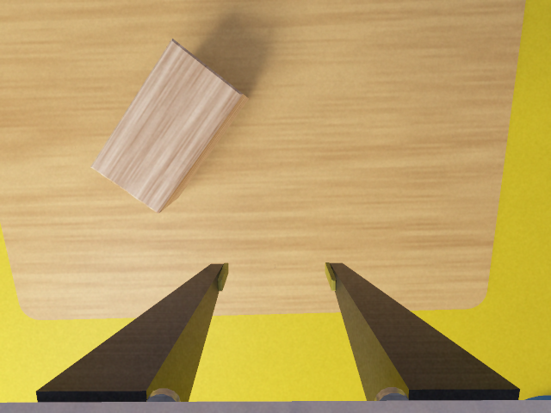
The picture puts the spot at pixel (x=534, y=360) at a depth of two hundred ninety-two millimetres.
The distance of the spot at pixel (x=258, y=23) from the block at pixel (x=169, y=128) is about ninety-six millimetres.
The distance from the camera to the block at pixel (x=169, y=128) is one hundred ninety-six millimetres.
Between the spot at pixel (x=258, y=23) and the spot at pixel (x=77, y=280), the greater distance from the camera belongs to the spot at pixel (x=77, y=280).
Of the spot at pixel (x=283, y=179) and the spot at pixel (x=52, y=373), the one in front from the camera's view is the spot at pixel (x=283, y=179).
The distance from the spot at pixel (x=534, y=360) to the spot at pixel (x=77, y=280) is three hundred eighty-two millimetres.
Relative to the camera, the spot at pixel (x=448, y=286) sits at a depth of two hundred seventy-three millimetres.
